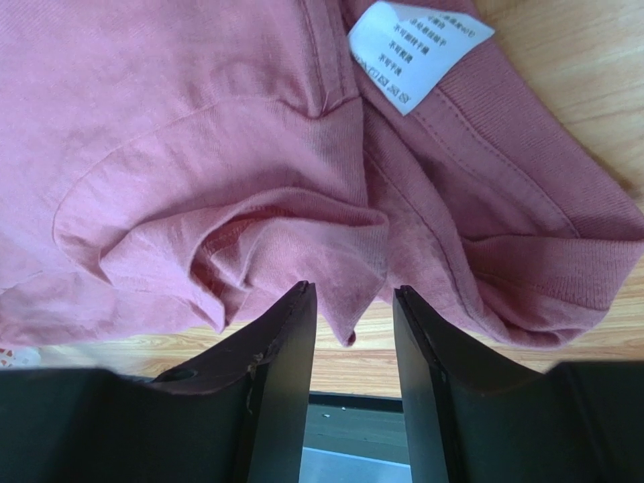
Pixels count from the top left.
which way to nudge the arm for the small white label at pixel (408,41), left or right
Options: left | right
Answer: right
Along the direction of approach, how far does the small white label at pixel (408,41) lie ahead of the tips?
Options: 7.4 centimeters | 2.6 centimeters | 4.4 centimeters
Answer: 2.6 centimeters
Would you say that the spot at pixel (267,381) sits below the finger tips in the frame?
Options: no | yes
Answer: yes
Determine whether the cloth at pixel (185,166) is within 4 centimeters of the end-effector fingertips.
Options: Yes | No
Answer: No
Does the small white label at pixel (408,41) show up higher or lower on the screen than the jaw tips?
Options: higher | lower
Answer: higher
